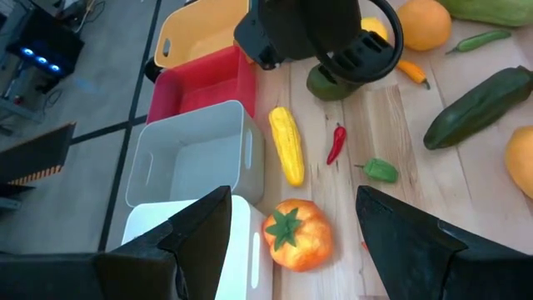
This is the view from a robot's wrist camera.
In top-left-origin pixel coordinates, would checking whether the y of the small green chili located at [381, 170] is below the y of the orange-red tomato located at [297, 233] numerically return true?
yes

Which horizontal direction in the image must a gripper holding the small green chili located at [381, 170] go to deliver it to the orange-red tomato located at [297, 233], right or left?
left

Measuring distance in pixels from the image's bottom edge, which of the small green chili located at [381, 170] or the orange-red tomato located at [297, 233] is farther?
the small green chili

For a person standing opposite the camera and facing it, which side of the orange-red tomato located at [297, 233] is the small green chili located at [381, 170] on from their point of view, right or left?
left

